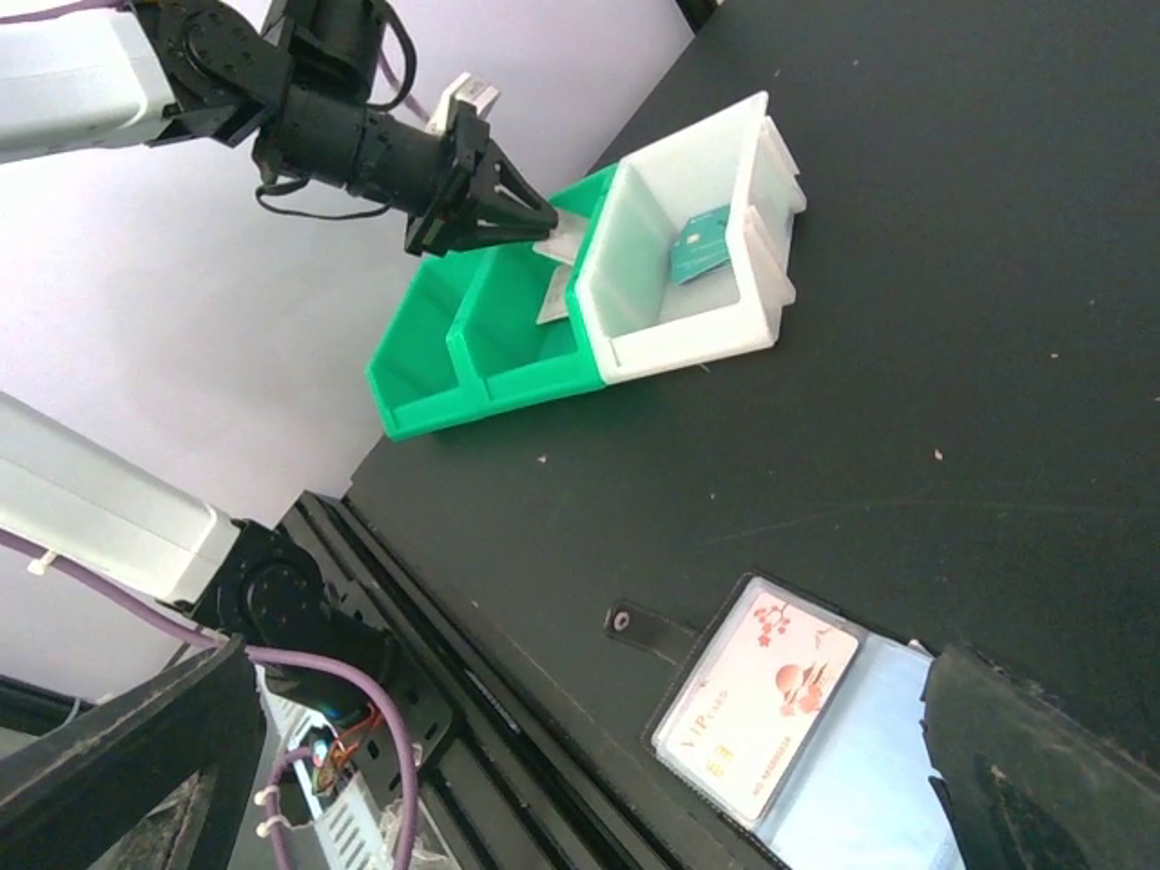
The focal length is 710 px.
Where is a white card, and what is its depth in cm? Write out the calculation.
Position in the image: (747, 711)
Edge pixels: (701, 787), (805, 611)
Apparent size = sqrt((805 - 701)^2 + (787 - 611)^2) = 204 px
True size ≈ 8.9 cm
Distance = focal length * true size / apparent size = 710 * 8.9 / 204 = 31.0 cm
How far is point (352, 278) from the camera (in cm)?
71.2
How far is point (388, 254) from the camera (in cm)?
72.7
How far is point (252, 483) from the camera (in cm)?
71.2
